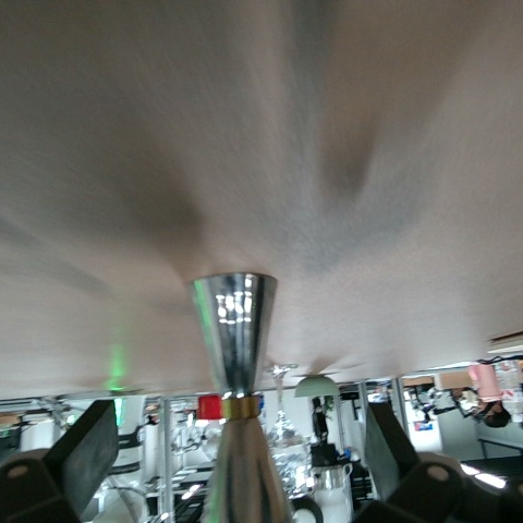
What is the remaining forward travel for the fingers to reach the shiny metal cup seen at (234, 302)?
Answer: 16 millimetres
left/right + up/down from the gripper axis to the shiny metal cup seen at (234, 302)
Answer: 4 millimetres to the left, then 46 millimetres up
